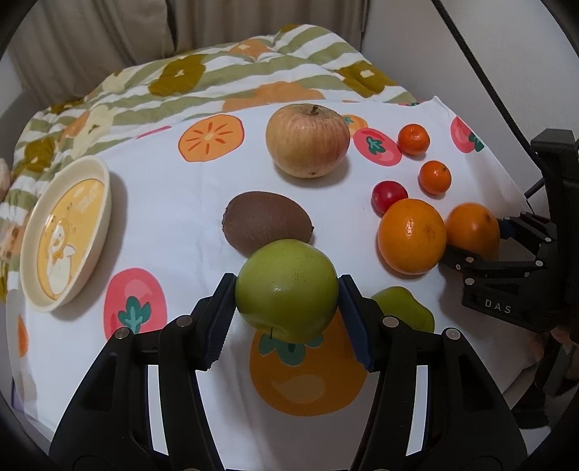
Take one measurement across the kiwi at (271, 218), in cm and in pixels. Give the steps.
Real size ≈ 6.1 cm
Edges: (222, 231), (305, 210)
Size in pixels = √((305 − 222)² + (231 − 210)²) = 86 px
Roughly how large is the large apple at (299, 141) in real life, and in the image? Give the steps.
Real size ≈ 7.0 cm
Edges: (265, 141), (350, 141)
Size in pixels = 350 − 265 = 85 px
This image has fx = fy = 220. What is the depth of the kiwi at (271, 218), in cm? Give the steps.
Depth = focal length × real size ÷ size in pixels = 220 × 6.1 ÷ 86 = 15.6 cm
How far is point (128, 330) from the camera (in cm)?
6.2
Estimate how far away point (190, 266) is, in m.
0.17
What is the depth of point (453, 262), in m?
0.14
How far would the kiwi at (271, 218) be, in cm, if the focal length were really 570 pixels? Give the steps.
Depth = focal length × real size ÷ size in pixels = 570 × 6.1 ÷ 86 = 40.4 cm
